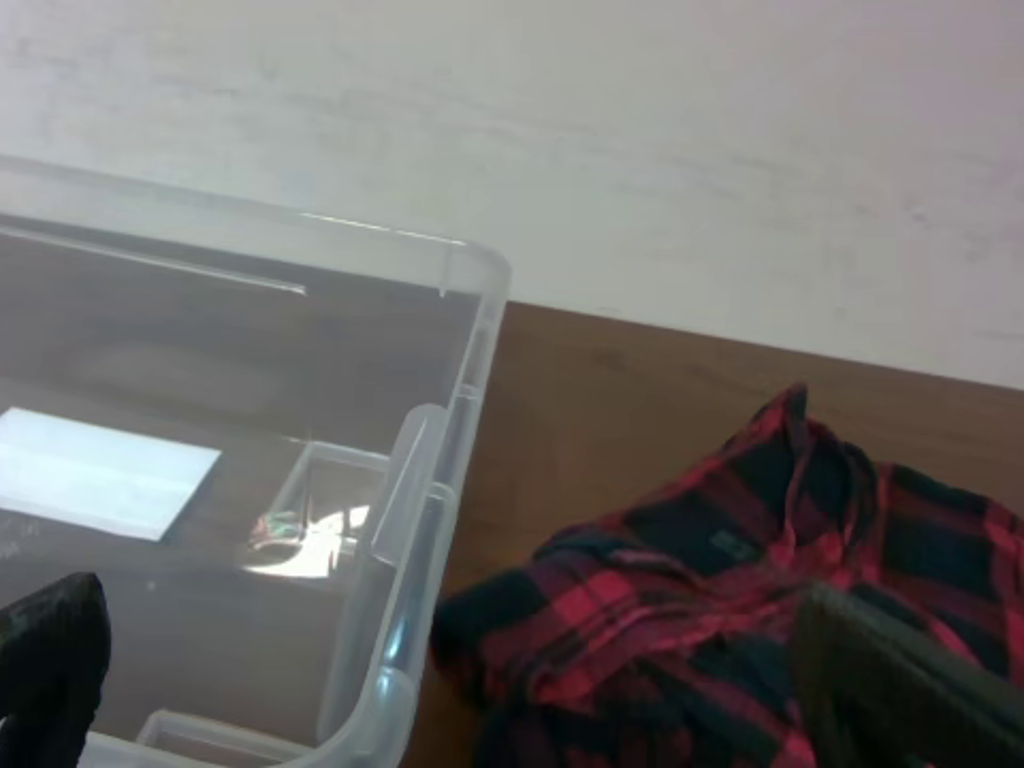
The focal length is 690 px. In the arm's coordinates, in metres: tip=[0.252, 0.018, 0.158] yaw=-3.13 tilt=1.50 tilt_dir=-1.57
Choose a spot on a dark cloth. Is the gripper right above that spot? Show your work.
Dark cloth: at (611, 647)
Spot straight below the gripper: below the image
Offset right in the image ≈ 0.068 m
Offset up in the image ≈ 0.101 m
Image right, in the arm's axes = (cos(yaw), sin(yaw)) = (cos(-3.13), sin(-3.13)) = (-1.000, -0.012)
Image up, in the arm's axes = (-sin(yaw), cos(yaw)) = (0.012, -1.000)
Move = offset right × image right + offset up × image up = 0.068 × (-1.000, -0.012) + 0.101 × (0.012, -1.000) = (-0.067, -0.102) m
Target = tip + move = (0.252, 0.018) + (-0.067, -0.102) = (0.185, -0.084) m
Distance to move = √((-0.067)² + (-0.102)²) = 0.122 m
Lined up (within 0.02 m)? 0.122 ≥ 0.02, so no
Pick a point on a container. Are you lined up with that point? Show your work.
Container: at (188, 359)
Spot straight below the gripper: below the image
Offset right in the image ≈ -0.135 m
Offset up in the image ≈ 0.274 m
Image right, in the arm's axes = (cos(yaw), sin(yaw)) = (cos(-3.13), sin(-3.13)) = (-1.000, -0.012)
Image up, in the arm's axes = (-sin(yaw), cos(yaw)) = (0.012, -1.000)
Move = offset right × image right + offset up × image up = -0.135 × (-1.000, -0.012) + 0.274 × (0.012, -1.000) = (0.138, -0.272) m
Target = tip + move = (0.252, 0.018) + (0.138, -0.272) = (0.390, -0.254) m
Distance to move = √(0.138² + (-0.272)²) = 0.305 m
Lined up (within 0.02 m)? 0.305 ≥ 0.02, so no
